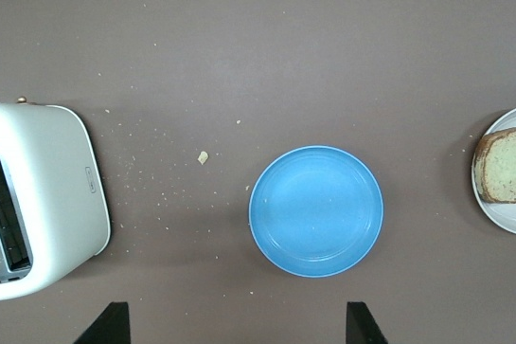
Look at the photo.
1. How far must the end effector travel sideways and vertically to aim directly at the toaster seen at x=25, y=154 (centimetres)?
left 24.8 centimetres; up 5.9 centimetres
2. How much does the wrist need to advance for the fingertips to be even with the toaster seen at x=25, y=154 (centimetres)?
23.7 centimetres
